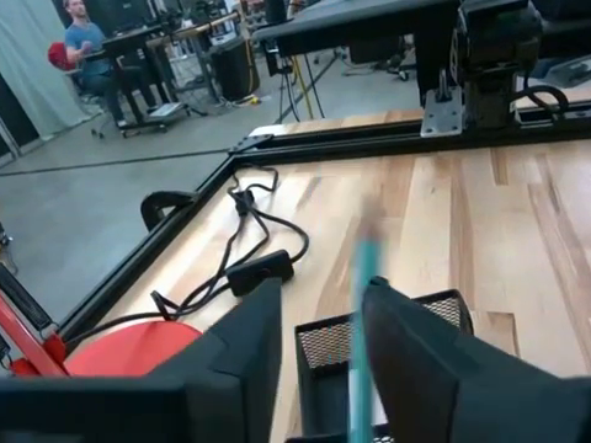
Input: What's the camera's distance to the point at [227, 220] (m)?
Output: about 0.510 metres
Input: Given the point at [78, 65] and the point at [212, 353], return the one farther from the camera.
Output: the point at [78, 65]
Input: Please tell me the depth of the point at [139, 395] as seen from the camera. Answer in m.
Output: about 0.034 metres
Input: Please tell me the depth of the point at [491, 171] as seen from the camera. Answer in m.
Output: about 0.461 metres
Input: So how far away from us is the point at [165, 265] in this picture (m)?
Output: about 0.460 metres
